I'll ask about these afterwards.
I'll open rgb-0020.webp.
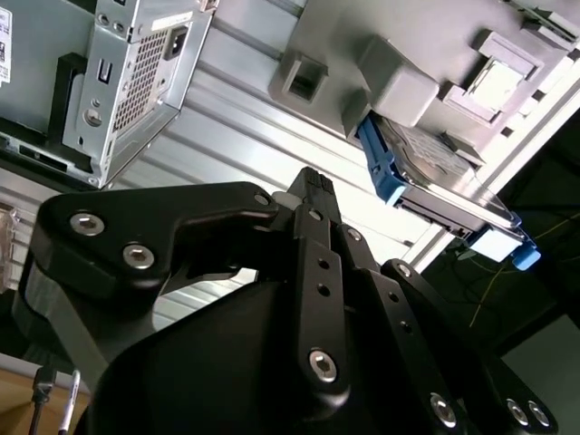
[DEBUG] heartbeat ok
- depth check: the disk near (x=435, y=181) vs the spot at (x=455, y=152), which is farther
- the spot at (x=455, y=152)
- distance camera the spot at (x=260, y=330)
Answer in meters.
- 0.075 m
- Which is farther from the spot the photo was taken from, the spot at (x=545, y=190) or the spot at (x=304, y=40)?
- the spot at (x=545, y=190)
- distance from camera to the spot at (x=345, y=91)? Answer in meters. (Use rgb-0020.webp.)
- 0.333 m
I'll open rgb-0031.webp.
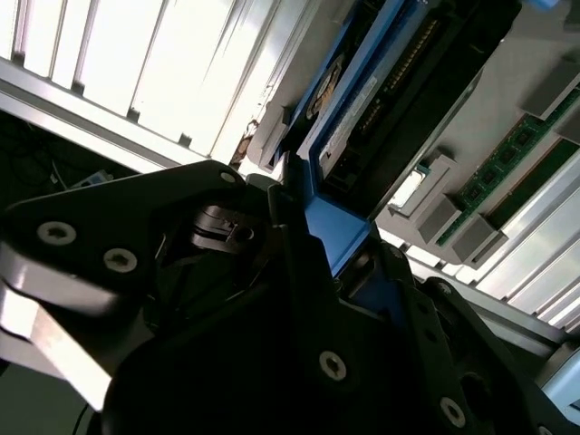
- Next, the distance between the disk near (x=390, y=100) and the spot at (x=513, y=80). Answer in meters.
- 0.174 m
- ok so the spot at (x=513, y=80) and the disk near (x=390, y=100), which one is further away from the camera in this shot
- the spot at (x=513, y=80)
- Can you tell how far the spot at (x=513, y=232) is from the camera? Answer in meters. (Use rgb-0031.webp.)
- 0.299 m
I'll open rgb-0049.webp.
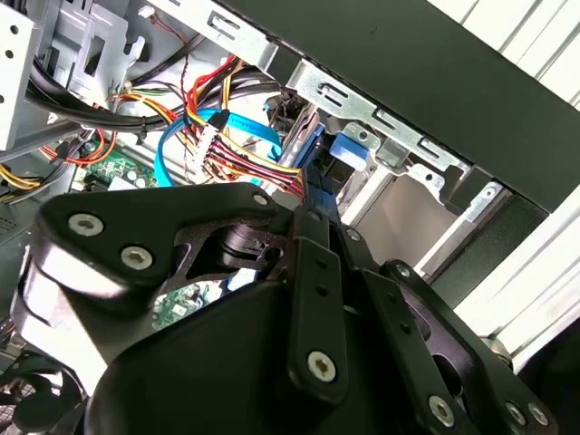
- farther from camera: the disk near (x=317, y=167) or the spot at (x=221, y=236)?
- the disk near (x=317, y=167)
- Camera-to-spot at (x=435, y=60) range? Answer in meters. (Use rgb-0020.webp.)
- 0.311 m
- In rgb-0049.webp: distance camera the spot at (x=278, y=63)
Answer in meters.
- 0.135 m
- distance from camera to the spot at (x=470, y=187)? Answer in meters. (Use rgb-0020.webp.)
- 0.256 m
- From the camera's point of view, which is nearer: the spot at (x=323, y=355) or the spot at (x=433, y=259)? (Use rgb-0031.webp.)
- the spot at (x=323, y=355)
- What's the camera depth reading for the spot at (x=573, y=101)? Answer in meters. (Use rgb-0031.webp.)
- 0.214 m
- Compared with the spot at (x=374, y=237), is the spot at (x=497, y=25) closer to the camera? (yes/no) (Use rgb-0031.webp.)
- yes
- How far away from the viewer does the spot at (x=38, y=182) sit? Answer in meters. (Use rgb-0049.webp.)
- 0.302 m
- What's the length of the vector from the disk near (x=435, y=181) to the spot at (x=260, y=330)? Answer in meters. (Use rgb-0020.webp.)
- 0.189 m
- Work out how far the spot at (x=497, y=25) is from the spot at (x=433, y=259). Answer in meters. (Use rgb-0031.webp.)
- 0.241 m
